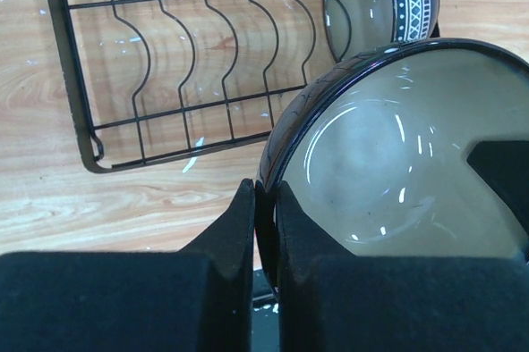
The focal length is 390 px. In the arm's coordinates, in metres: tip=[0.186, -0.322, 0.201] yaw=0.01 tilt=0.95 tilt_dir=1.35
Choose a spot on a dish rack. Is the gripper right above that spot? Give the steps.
Dish rack: at (186, 16)
Spot straight below the gripper: (199, 171)
Error right in the picture ≈ -0.017 m
Error up in the picture ≈ 0.131 m
Picture right, in the arm's axes = (cos(yaw), sin(yaw)) = (cos(0.01), sin(0.01)) = (1.000, 0.010)
Picture up, in the arm's axes = (-sin(yaw), cos(yaw)) = (-0.010, 1.000)
Move = error right * picture right + error up * picture up = -0.017 * (1.000, 0.010) + 0.131 * (-0.010, 1.000) = (-0.018, 0.131) m
Target = tip + move = (0.186, -0.322) + (-0.018, 0.131) = (0.168, -0.191) m
Distance to move = sqrt((-0.018)^2 + 0.131^2) = 0.132 m
Lined up (within 0.02 m)? 0.132 >= 0.02, so no
